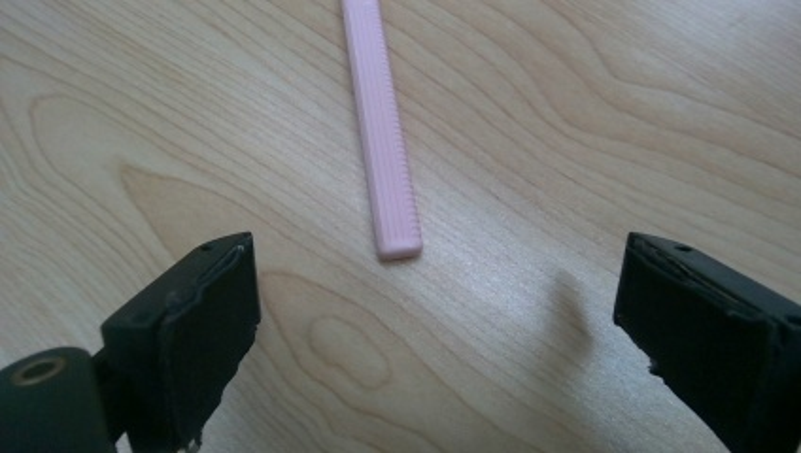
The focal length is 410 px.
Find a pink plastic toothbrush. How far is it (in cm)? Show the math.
Pixel: (382, 133)
Edges: (361, 131), (400, 125)
Span in the image = √((400 − 361)² + (131 − 125)²) = 39 px
True span ≈ 1.2 cm
Distance from the camera = focal length × true span ÷ span in the image = 410 × 1.2 ÷ 39 = 12.6 cm
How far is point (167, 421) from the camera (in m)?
0.06
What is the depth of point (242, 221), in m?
0.12
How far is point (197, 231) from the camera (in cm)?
11.9
